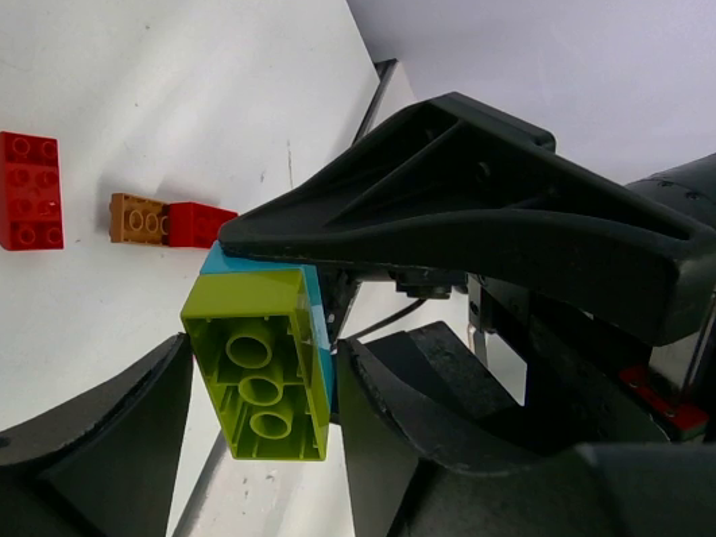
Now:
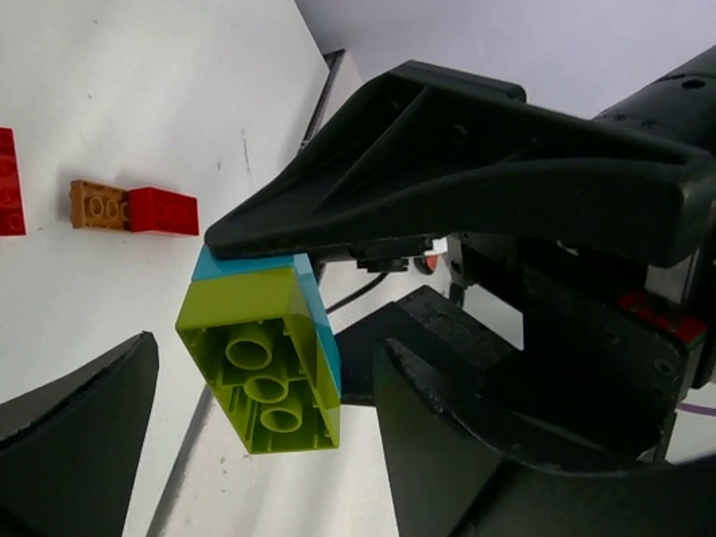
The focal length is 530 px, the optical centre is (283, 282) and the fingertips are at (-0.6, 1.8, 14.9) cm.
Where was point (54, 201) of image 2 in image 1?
[94, 213]
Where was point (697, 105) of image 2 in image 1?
out of view
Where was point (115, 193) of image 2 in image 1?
[155, 206]
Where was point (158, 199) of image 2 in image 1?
[199, 214]
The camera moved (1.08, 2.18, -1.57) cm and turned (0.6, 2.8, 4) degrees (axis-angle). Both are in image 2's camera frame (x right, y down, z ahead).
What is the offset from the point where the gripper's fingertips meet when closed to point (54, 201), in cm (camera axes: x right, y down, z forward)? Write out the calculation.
In image 1: (94, 213)
Lens distortion: small
Corrected for the turn = (94, 213) rotated by (-0.6, -2.8, -4) degrees = (60, 232)
Disparity in y = 232 - 201 = 31 px
Pixels from centre = 232 - 282 = -50 px
Depth = (focal length * move down - pixels from centre * move ahead) / disparity = (530 * 2.18 - (-50) * (-1.57)) / 31 = (1155.4 - 78.5) / 31 = 1076.9 / 31 = 34.7 cm
Right of the camera ≈ -15.2 cm
Down from the camera ≈ -5.4 cm
From the fingertips = (right, down, depth) - fingertips = (-15.2, -5.4, 34.7) - (-0.6, 1.8, 14.9) = (-14.6, -7.2, 19.8) cm
Between the fingers? no
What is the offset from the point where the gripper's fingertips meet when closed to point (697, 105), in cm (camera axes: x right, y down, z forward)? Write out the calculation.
In image 1: out of view, so can't triangulate
Depth ≈ 15.2 cm
Right of the camera ≈ 12.1 cm
Down from the camera ≈ -5.1 cm
From the fingertips = (right, down, depth) - fingertips = (12.1, -5.1, 15.2) - (-0.6, 1.8, 14.9) = (12.7, -6.9, 0.3) cm
Between the fingers? no
